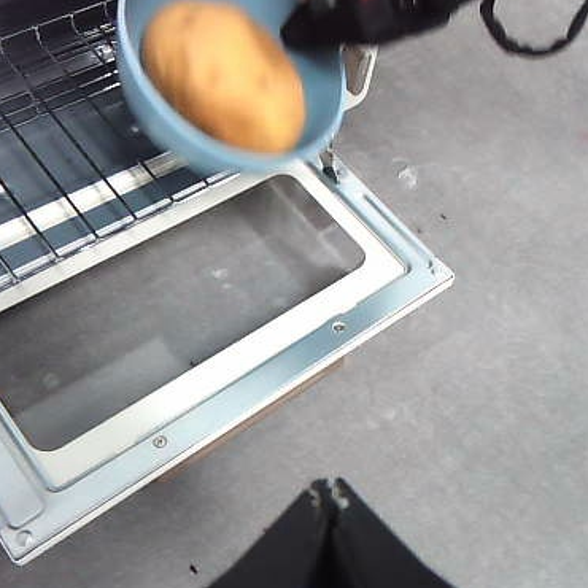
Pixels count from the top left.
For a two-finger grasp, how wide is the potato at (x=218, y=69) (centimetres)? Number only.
6.4

